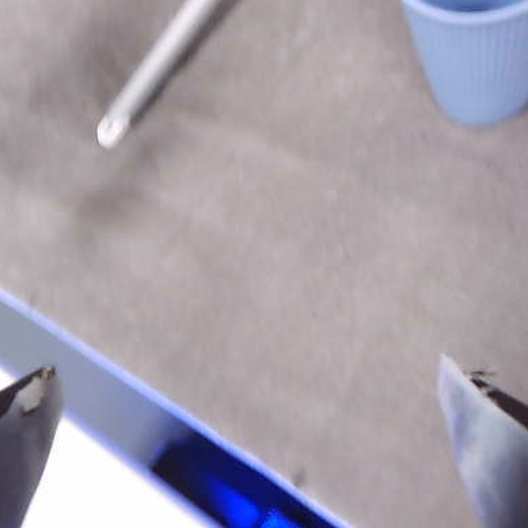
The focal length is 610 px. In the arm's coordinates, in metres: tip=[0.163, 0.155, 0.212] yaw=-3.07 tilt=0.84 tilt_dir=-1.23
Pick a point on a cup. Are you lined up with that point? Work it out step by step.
Cup: at (489, 29)
Going straight down, the gripper lands at: (368, 478)
Offset right in the image ≈ 0.079 m
Offset up in the image ≈ 0.180 m
Image right, in the arm's axes = (cos(yaw), sin(yaw)) = (cos(-3.07), sin(-3.07)) = (-0.997, -0.072)
Image up, in the arm's axes = (-sin(yaw), cos(yaw)) = (0.072, -0.997)
Move = offset right × image right + offset up × image up = 0.079 × (-0.997, -0.072) + 0.180 × (0.072, -0.997) = (-0.066, -0.185) m
Target = tip + move = (0.163, 0.155) + (-0.066, -0.185) = (0.097, -0.030) m
Distance to move = √((-0.066)² + (-0.185)²) = 0.196 m
Lined up (within 0.02 m)? 0.196 ≥ 0.02, so no
